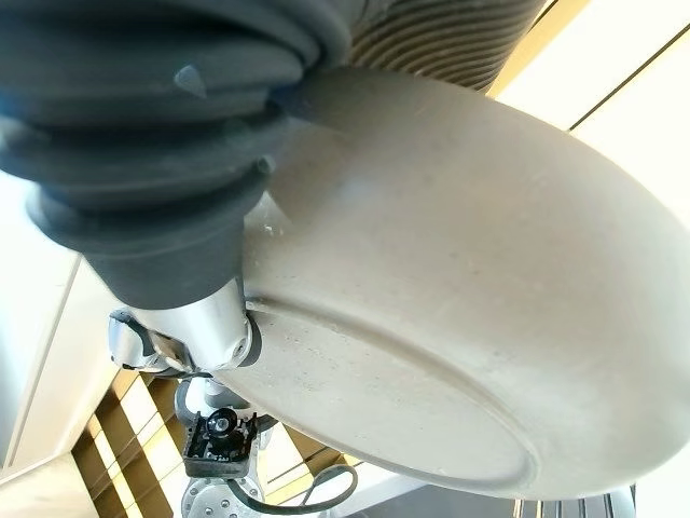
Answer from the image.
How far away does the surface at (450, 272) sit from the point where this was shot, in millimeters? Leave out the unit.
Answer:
68
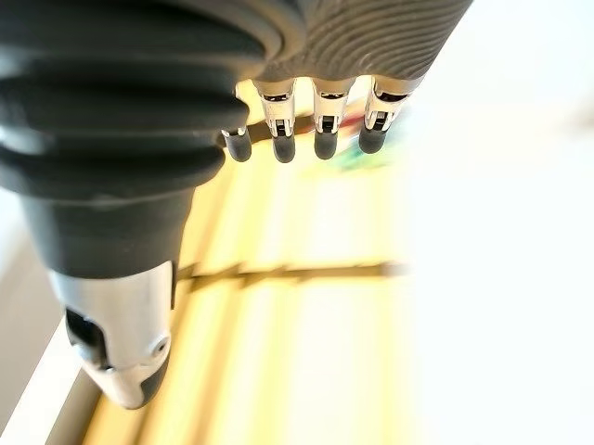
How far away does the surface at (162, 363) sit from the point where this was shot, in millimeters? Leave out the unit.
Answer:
82
